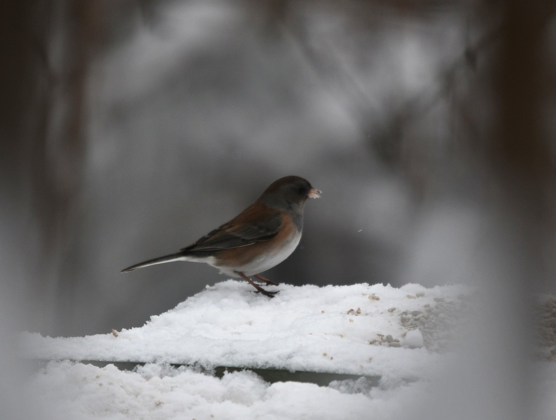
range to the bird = 54.0 centimetres
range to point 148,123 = 64.1 centimetres
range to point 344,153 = 64.3 centimetres
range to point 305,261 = 64.3 centimetres
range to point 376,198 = 63.8 centimetres
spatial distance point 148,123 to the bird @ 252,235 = 15.8 centimetres
